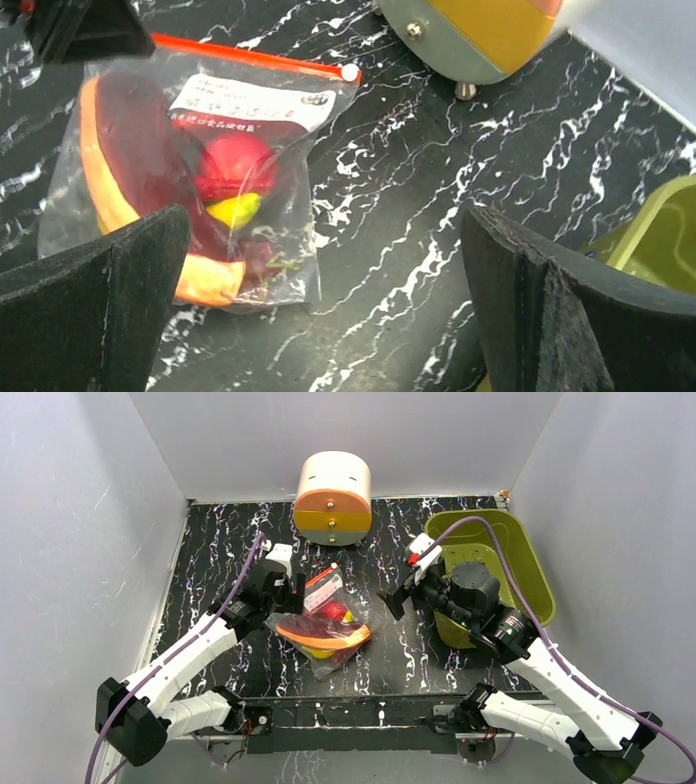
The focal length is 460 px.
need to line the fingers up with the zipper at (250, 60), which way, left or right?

left

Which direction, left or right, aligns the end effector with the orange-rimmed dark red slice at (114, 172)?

left

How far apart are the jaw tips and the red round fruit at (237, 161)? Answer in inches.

10.2

